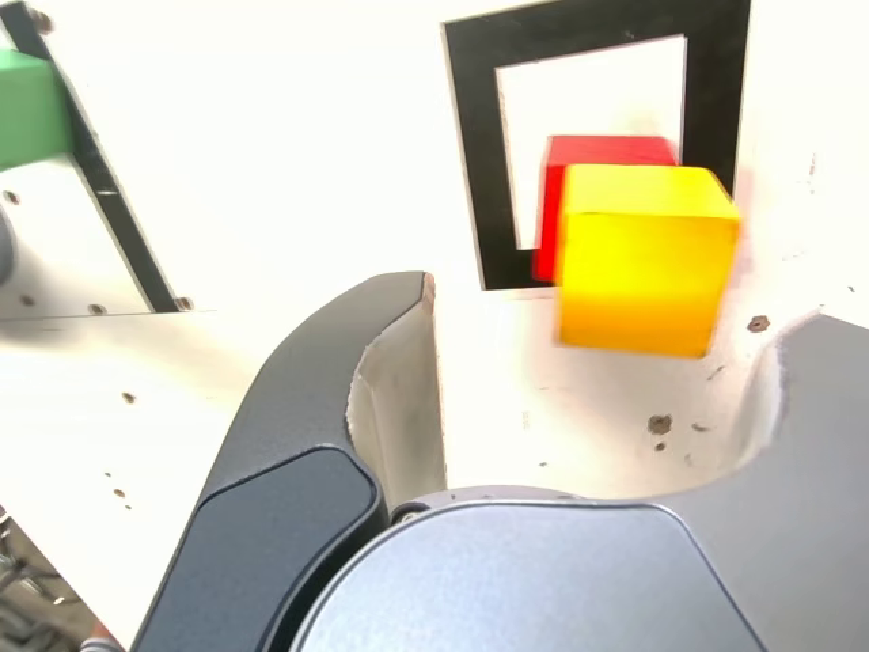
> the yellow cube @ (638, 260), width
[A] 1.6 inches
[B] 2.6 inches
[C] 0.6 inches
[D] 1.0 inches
A
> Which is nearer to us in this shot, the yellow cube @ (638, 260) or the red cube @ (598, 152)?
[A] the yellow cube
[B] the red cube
A
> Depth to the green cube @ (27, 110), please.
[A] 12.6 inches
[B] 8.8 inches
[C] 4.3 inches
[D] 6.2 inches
B
